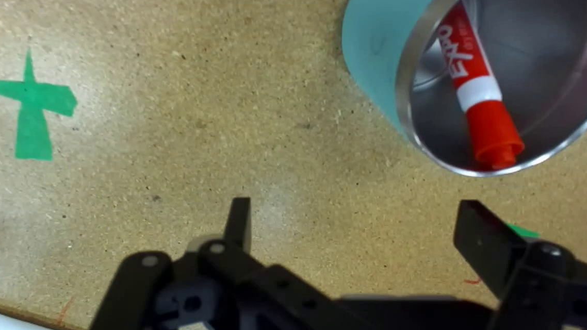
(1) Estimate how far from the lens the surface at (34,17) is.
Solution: 21.8 cm
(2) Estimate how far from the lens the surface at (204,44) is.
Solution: 24.0 cm
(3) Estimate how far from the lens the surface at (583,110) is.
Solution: 19.4 cm
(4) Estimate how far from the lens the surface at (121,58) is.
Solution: 23.6 cm
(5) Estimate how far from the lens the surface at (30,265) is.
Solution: 30.3 cm
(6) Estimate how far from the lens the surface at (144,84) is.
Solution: 24.7 cm
